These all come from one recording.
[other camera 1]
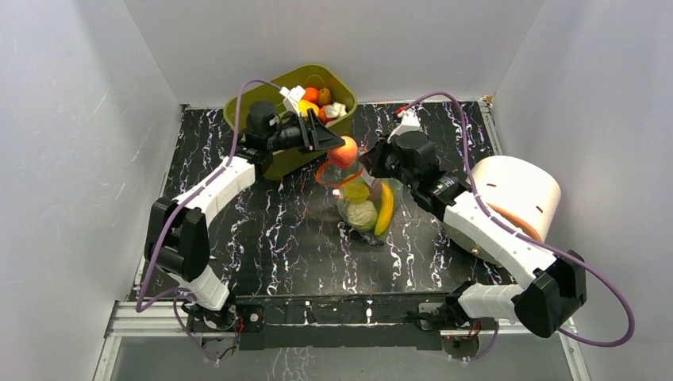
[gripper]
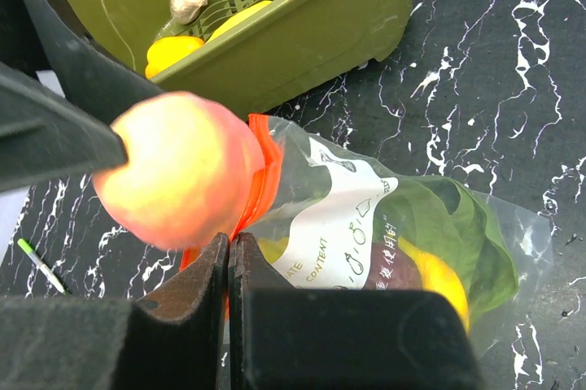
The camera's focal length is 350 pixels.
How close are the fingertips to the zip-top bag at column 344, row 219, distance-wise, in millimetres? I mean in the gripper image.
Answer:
63
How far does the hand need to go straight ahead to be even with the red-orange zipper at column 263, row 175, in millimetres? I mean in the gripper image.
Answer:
29
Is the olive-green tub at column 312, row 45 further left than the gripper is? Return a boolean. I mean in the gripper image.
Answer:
False
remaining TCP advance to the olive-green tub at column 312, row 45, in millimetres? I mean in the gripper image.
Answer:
245
